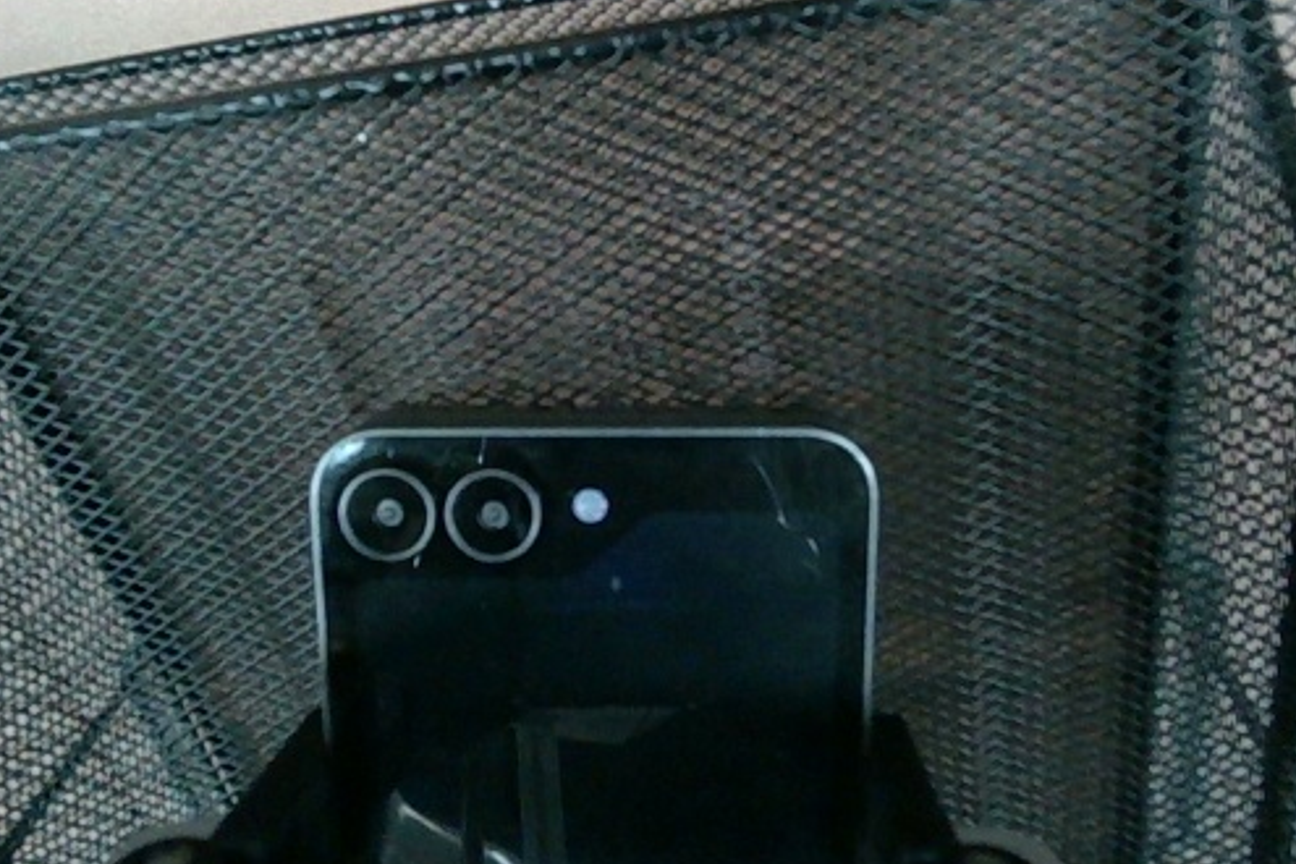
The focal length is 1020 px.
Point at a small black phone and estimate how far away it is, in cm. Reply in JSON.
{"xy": [598, 634], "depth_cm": 13.0}
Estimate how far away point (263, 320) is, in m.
0.208
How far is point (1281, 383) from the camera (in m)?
0.148
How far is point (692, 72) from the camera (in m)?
0.179
